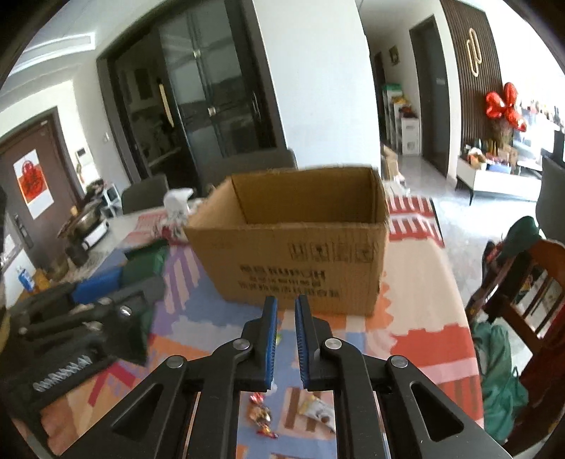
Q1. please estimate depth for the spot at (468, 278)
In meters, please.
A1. Maybe 1.028 m.

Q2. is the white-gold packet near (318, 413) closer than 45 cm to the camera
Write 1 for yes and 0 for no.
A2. 1

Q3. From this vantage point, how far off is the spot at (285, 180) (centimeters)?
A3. Somewhere near 32.6 cm.

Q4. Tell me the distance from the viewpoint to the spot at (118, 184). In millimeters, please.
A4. I'd say 1709 mm.

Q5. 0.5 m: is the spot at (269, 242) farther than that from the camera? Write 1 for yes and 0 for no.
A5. 0

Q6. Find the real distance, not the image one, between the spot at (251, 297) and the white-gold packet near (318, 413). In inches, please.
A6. Looks like 7.3 in.

